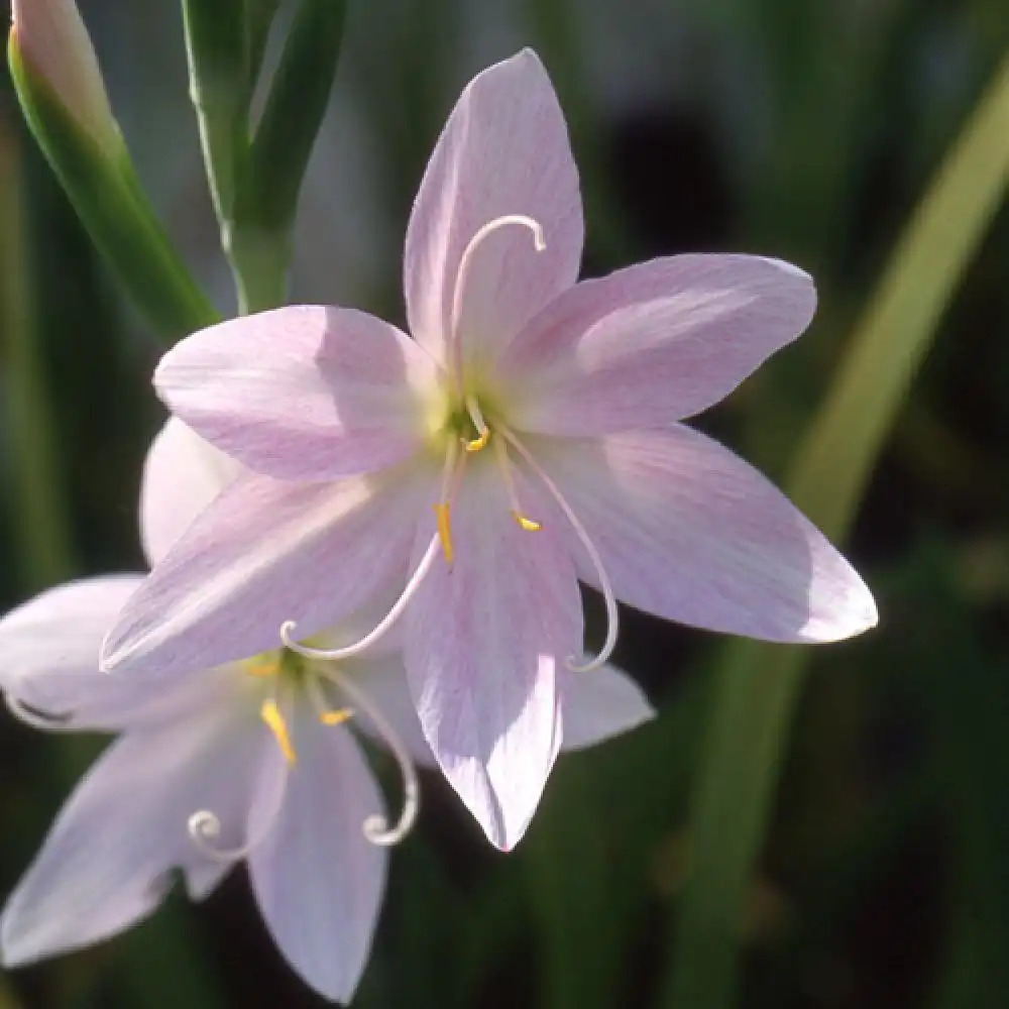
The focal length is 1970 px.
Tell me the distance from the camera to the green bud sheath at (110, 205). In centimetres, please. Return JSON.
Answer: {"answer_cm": 15.1}
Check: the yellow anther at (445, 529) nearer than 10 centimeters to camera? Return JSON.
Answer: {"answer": false}
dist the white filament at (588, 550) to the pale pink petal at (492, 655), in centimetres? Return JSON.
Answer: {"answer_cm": 1.1}
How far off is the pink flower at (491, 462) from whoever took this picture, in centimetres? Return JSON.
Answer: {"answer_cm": 15.4}
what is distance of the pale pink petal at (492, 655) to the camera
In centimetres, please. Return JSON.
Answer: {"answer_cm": 14.6}
